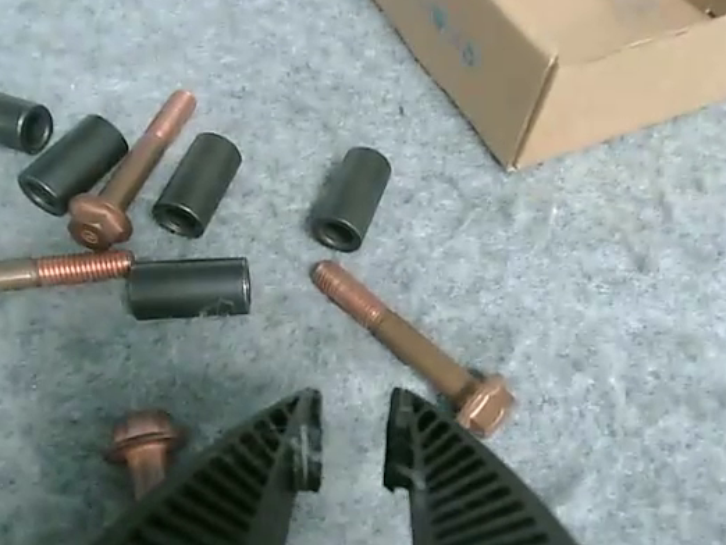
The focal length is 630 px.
Operator: Is the spot at pixel (705,431) nearer than 8cm to the camera or not? True or false?
Robot: false
Operator: between the spot at pixel (295,4) and the spot at pixel (134,88) which is further from camera
Robot: I think the spot at pixel (295,4).
Operator: Quick one: the spot at pixel (11,499) or the spot at pixel (283,167), which is farther out from the camera?
Robot: The spot at pixel (283,167).
